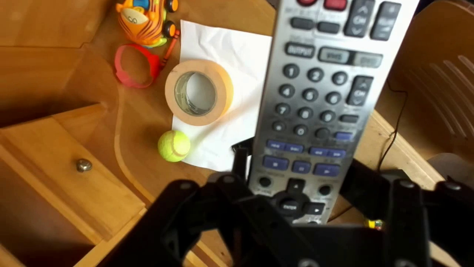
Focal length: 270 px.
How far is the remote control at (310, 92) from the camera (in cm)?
12.1
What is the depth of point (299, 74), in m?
0.12
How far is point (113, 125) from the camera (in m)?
0.59
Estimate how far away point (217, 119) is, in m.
0.52
